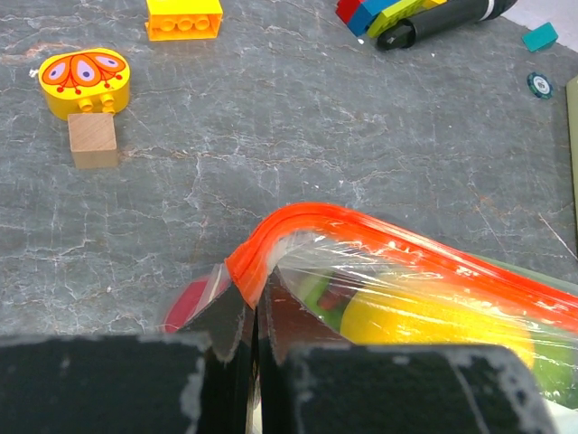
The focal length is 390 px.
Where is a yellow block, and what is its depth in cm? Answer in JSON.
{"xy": [82, 76], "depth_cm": 28.4}
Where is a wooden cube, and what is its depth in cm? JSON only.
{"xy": [89, 126], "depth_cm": 27.6}
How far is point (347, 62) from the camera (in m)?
0.414
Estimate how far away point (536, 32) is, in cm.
52.1
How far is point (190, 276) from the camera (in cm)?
29.5
